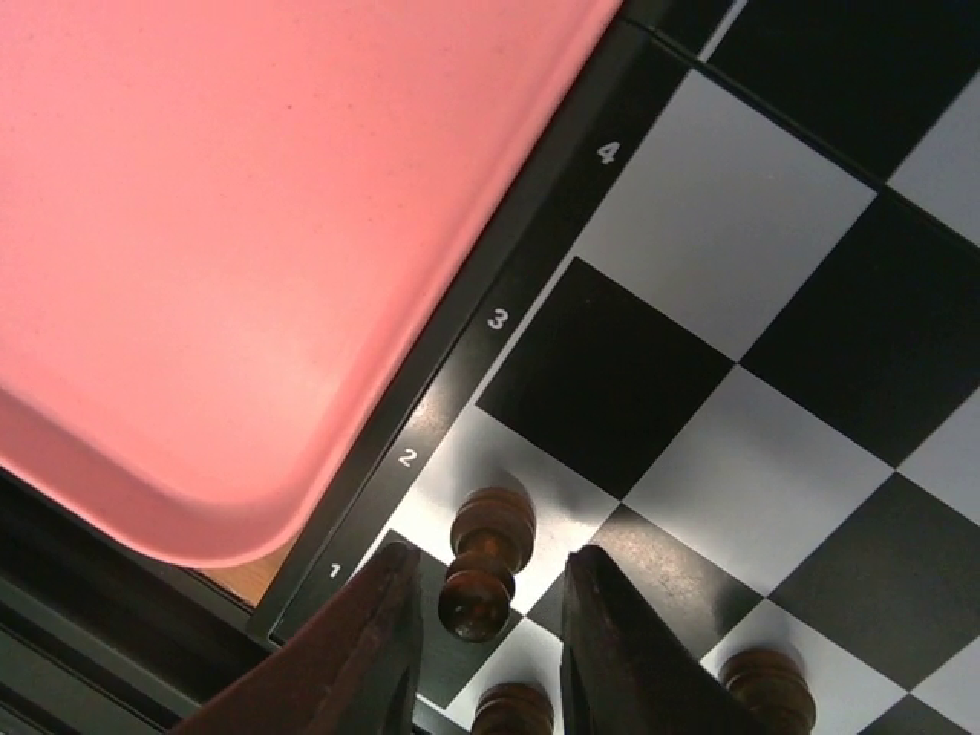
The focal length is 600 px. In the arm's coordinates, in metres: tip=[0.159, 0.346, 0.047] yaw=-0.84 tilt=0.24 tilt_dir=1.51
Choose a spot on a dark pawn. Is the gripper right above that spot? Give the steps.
Dark pawn: pixel (484, 564)
Where the gripper would land: (497, 579)
Gap right in the image ≈ -0.002 m
Gap up in the image ≈ 0.002 m
Image right, in the arm's axes = (cos(yaw), sin(yaw)) = (cos(-0.84), sin(-0.84)) = (0.667, -0.745)
Image up, in the arm's axes = (-sin(yaw), cos(yaw)) = (0.745, 0.667)
Move = gap right · image right + gap up · image up = -0.002 · (0.667, -0.745) + 0.002 · (0.745, 0.667) = (0.000, 0.003) m
Target = tip + move = (0.159, 0.346) + (0.000, 0.003) = (0.159, 0.349) m
Distance to move = √(0.000² + 0.003²) = 0.003 m
Lined up (within 0.02 m)? 0.003 < 0.02, so yes
